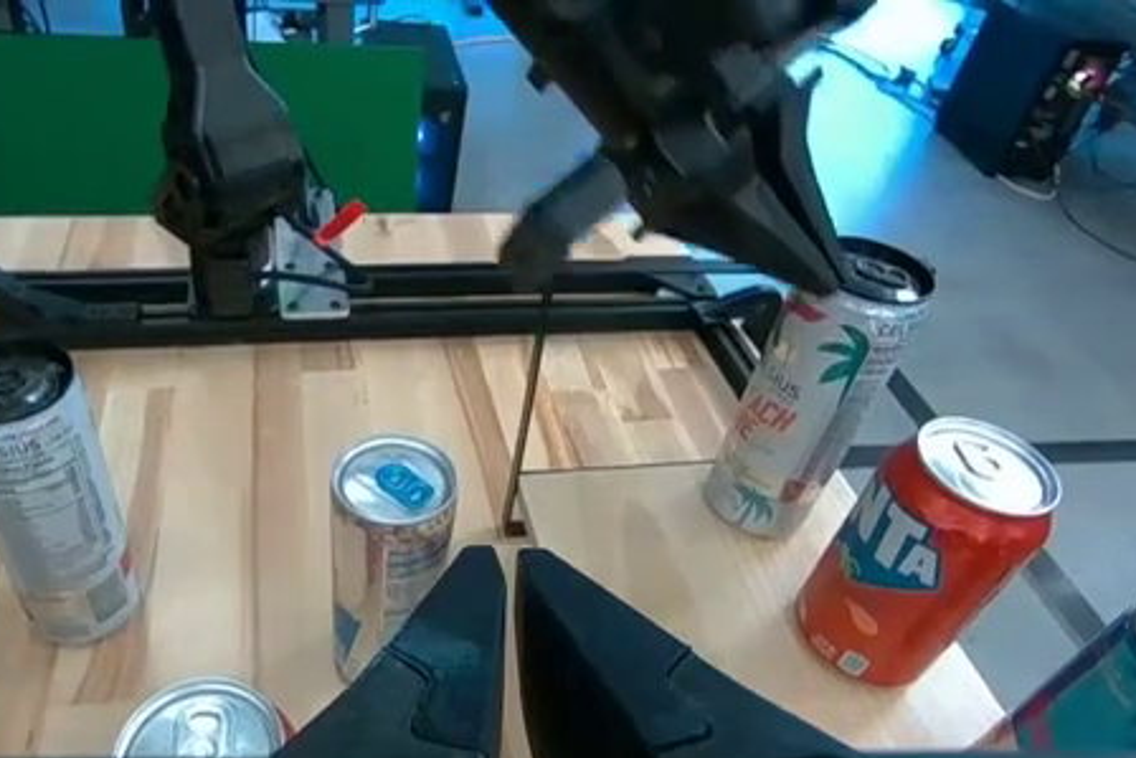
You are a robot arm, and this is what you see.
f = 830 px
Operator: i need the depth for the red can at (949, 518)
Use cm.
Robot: 31.5 centimetres or so.
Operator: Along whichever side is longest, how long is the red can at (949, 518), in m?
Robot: It comes to about 0.126 metres.
